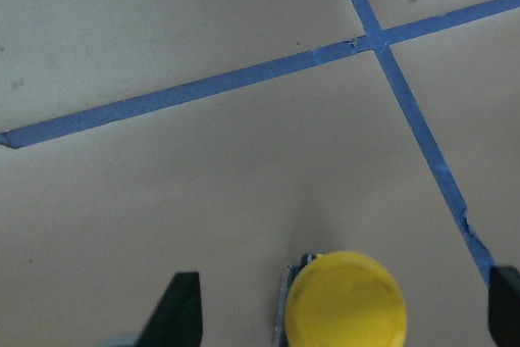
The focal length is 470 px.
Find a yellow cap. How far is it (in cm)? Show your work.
Position in the image: (347, 309)
Opposite edges: (287, 303), (404, 303)
Size in the image = 404 − 287 = 117 px
True size ≈ 4.4 cm
Depth = focal length × true size ÷ size in the image = 470 × 4.4 ÷ 117 = 17.7 cm
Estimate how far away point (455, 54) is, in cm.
27.9
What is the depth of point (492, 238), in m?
0.241
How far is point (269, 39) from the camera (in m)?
0.265
